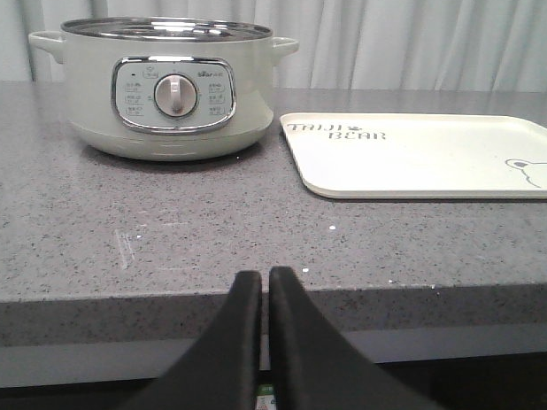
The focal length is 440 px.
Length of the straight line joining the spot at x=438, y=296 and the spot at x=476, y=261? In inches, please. 2.0
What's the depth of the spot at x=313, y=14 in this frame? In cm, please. 83.4
